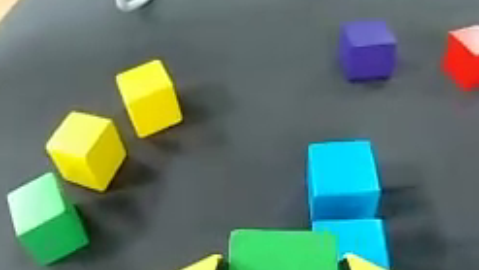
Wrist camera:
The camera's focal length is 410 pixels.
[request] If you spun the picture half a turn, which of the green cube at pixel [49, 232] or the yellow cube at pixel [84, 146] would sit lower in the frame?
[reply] The yellow cube.
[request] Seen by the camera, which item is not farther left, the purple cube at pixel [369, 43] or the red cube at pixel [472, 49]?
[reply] The red cube.
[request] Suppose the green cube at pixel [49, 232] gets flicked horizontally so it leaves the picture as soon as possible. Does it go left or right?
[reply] Left.
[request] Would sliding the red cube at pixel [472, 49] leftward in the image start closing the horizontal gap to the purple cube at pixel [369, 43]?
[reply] Yes.
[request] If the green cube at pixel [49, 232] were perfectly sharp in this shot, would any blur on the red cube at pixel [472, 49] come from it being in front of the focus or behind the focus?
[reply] Behind the focus.
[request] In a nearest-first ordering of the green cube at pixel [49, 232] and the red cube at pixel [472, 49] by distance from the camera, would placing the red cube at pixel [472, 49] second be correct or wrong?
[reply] Correct.
